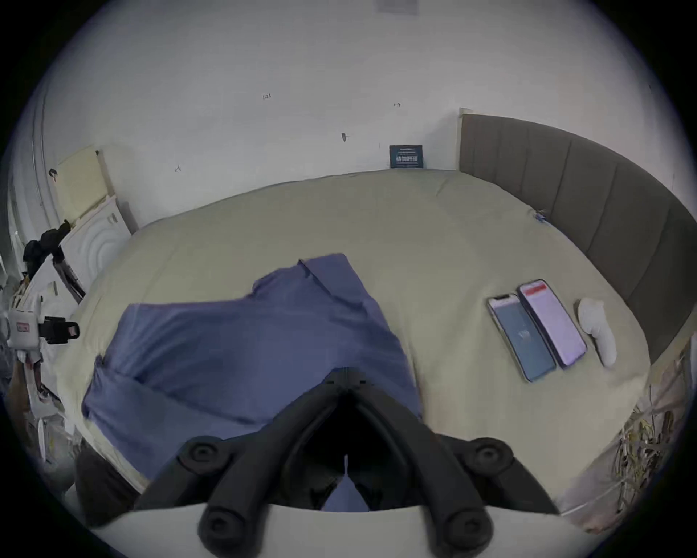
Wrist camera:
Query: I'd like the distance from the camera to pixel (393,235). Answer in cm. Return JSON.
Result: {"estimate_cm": 42.9}
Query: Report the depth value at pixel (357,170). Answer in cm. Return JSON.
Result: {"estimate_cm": 96.3}
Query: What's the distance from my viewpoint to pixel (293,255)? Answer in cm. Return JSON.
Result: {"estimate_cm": 41.4}
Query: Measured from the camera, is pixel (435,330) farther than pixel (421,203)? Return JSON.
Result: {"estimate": false}
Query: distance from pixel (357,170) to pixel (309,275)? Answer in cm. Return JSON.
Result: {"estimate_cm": 83.7}
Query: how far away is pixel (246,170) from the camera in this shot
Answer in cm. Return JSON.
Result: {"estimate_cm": 90.1}
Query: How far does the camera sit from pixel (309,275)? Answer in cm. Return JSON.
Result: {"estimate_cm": 34.1}
